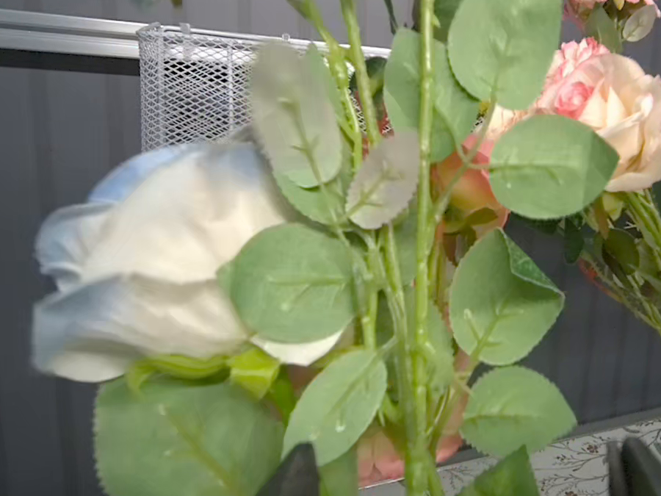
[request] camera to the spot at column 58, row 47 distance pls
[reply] 0.486 m
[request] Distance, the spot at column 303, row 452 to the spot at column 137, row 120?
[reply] 0.486 m
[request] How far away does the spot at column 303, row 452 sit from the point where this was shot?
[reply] 0.099 m
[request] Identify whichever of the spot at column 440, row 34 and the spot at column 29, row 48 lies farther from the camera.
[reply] The spot at column 29, row 48
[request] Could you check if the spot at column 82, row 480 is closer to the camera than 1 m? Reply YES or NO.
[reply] YES
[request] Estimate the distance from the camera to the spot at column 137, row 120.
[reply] 0.528 m
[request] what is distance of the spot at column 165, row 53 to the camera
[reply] 0.480 m
